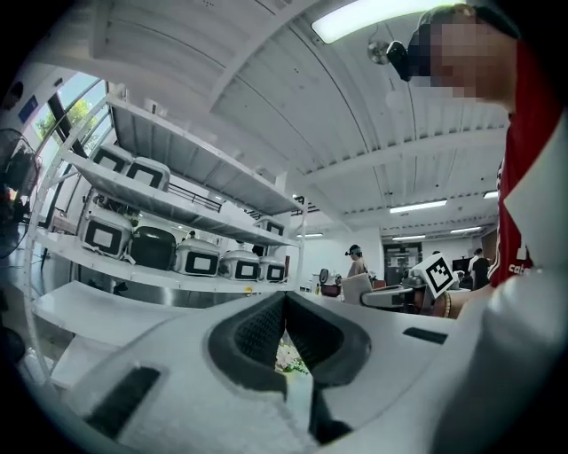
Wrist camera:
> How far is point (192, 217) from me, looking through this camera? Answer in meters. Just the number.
0.93
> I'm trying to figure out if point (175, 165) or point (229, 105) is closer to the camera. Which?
point (175, 165)
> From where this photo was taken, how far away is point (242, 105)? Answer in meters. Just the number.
1.30
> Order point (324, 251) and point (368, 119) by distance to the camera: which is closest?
point (368, 119)
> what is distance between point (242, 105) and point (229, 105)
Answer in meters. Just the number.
0.18
